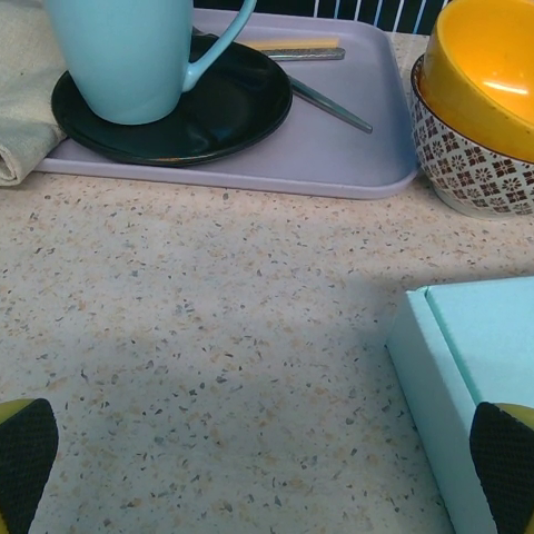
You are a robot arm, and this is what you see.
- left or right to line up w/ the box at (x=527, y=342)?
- Going by the photo, right.
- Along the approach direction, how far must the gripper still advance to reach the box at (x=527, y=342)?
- 5.1 cm along the approach axis.
